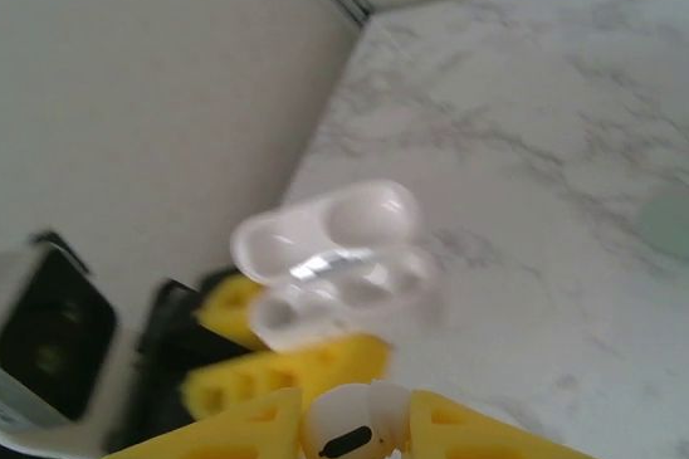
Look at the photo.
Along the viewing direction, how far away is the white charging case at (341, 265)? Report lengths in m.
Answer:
About 0.153 meters.
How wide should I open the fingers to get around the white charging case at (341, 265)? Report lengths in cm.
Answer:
5.2 centimeters or so.
